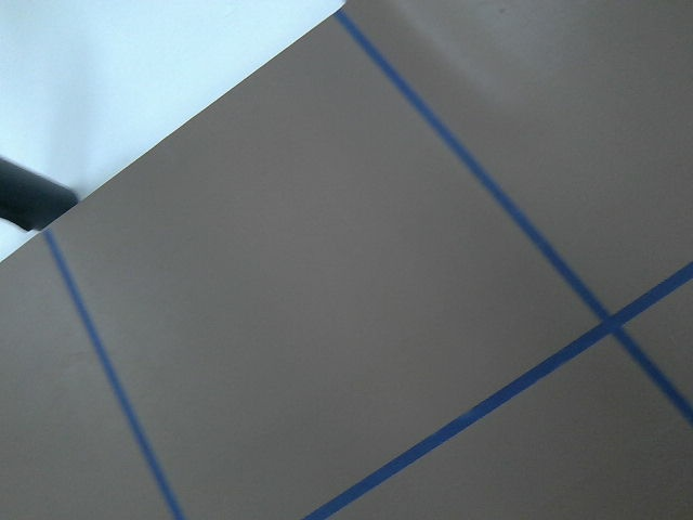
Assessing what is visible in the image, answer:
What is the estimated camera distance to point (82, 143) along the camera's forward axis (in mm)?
590

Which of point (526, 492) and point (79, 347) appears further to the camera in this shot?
point (79, 347)

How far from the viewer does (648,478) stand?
366 mm

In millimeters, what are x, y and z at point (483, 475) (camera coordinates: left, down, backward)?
(-107, 167, -397)

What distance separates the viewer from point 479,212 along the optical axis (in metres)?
0.444

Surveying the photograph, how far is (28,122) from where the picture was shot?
619 millimetres

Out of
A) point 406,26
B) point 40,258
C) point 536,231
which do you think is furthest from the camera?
point 40,258

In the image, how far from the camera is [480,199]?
0.446 m

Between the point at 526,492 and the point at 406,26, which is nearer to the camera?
the point at 526,492

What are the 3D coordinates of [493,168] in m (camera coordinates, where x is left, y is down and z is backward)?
(-0.130, -0.084, -0.449)

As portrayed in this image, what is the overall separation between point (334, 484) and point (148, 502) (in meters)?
0.179

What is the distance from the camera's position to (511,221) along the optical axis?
0.435 metres

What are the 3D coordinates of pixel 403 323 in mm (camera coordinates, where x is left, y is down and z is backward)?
(-49, 53, -439)

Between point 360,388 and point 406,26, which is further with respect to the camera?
point 406,26

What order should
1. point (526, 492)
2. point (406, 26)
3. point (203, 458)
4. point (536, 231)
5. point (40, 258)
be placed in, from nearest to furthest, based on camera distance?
point (526, 492)
point (536, 231)
point (203, 458)
point (406, 26)
point (40, 258)

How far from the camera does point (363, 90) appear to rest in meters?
0.500

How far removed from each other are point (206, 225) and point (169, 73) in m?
0.209

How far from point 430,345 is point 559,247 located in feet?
0.442

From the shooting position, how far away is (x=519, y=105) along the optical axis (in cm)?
45.6

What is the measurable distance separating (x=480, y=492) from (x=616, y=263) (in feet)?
0.695

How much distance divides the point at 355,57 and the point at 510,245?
0.810 ft

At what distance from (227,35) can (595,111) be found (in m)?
0.396

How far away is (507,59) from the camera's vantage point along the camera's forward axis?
469 millimetres
